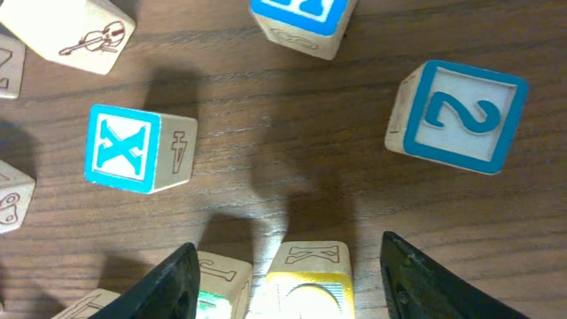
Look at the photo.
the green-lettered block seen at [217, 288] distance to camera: 110 mm
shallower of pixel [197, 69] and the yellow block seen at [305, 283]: The yellow block seen at [305, 283]
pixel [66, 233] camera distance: 153 mm
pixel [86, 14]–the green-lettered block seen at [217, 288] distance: 119 mm
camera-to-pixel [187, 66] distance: 136 mm
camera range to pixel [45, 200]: 154 mm
